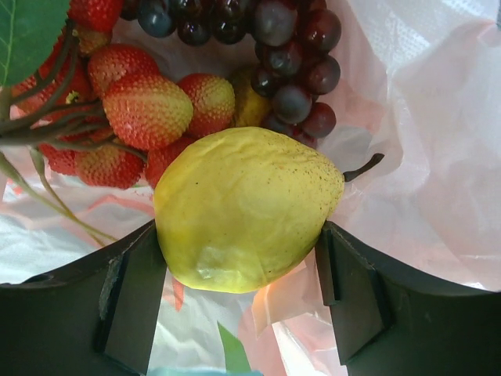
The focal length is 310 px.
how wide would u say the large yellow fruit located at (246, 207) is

6.7 cm

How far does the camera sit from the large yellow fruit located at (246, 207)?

11.0 cm

